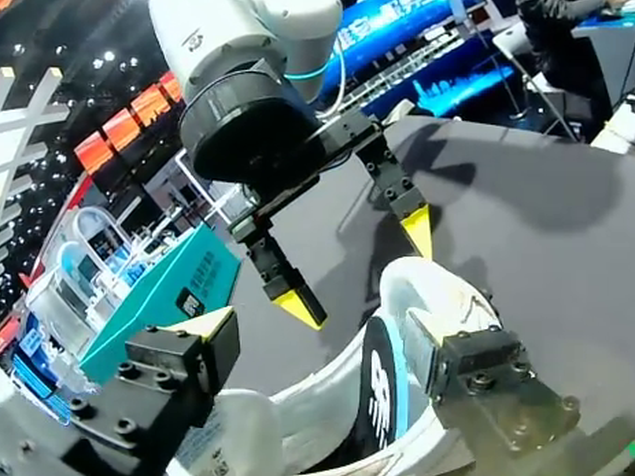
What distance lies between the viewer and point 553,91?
36.91 inches

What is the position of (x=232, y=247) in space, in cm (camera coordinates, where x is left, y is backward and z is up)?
(27.1, -90.0, -3.4)

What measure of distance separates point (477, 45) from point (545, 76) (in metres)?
1.19

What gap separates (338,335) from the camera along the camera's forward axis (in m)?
0.30

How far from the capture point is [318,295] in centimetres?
38.9

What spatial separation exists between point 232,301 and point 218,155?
468 millimetres

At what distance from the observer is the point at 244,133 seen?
0.14 meters

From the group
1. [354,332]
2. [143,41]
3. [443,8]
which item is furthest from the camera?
[143,41]

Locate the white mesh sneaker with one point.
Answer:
[318, 421]

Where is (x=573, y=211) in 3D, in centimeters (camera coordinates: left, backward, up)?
(-23.7, -19.1, 1.6)

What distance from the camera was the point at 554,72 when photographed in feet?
2.76

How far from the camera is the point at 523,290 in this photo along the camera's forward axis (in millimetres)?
188

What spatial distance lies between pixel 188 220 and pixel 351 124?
20.395 ft

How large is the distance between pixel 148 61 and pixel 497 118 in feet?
20.05

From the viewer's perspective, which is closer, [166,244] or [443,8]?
[443,8]

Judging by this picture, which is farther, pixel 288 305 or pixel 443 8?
pixel 443 8

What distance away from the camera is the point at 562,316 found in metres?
0.15

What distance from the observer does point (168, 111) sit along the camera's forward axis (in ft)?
16.95
